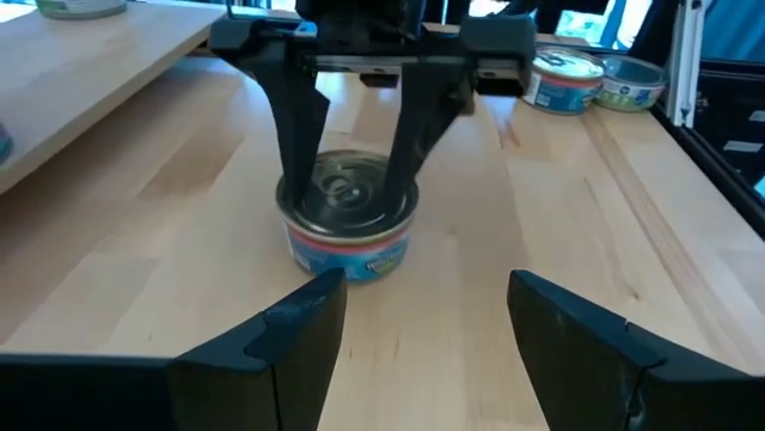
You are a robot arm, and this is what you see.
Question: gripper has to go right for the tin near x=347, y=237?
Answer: No

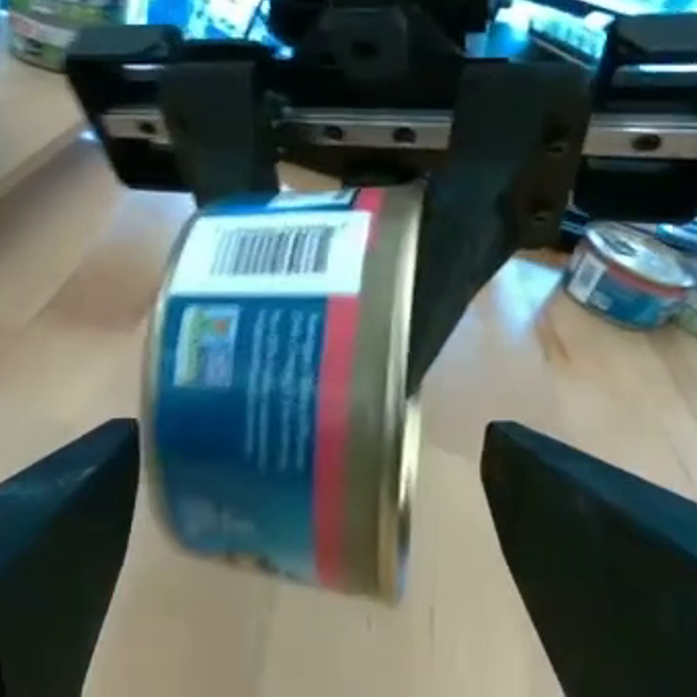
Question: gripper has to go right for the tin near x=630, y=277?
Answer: Yes

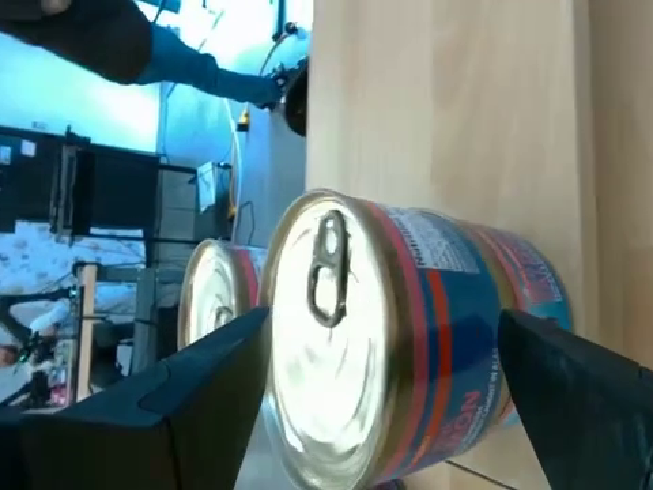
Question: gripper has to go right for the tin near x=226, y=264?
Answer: No

